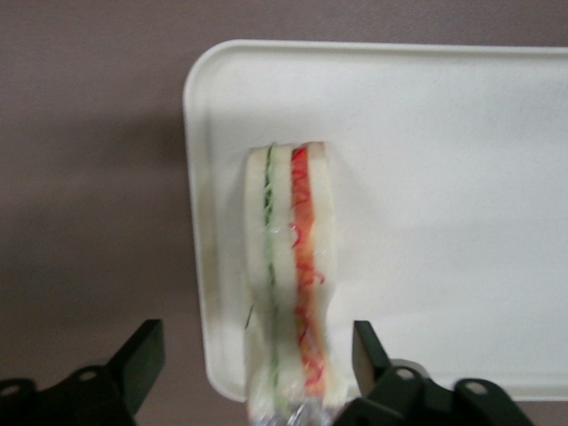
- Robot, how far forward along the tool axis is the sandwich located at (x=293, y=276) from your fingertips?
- approx. 0.6 centimeters
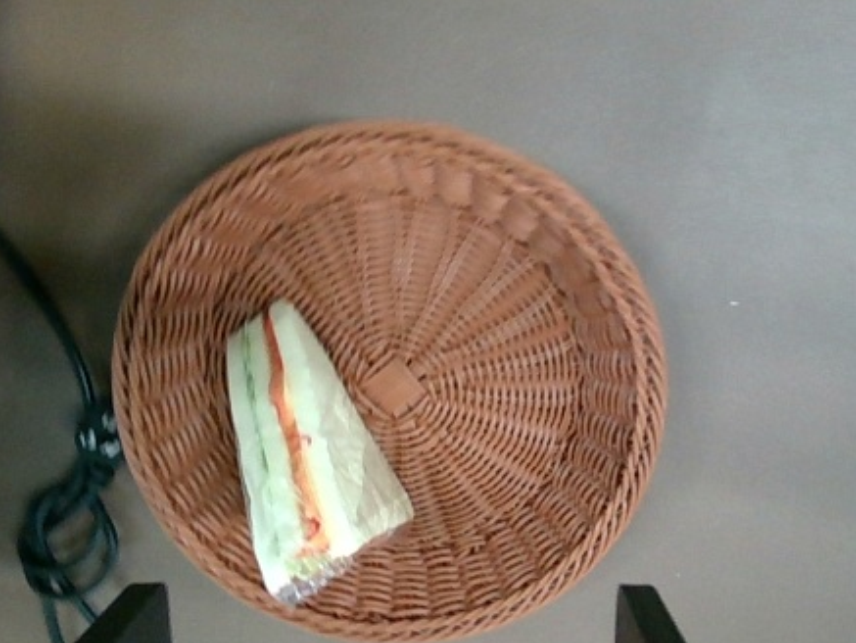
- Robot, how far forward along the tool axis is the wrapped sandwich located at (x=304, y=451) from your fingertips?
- approx. 20.7 centimeters
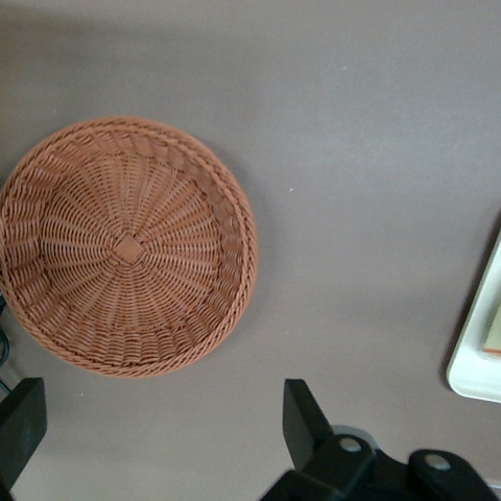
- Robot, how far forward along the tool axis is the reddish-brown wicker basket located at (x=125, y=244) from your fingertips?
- approx. 31.7 centimeters
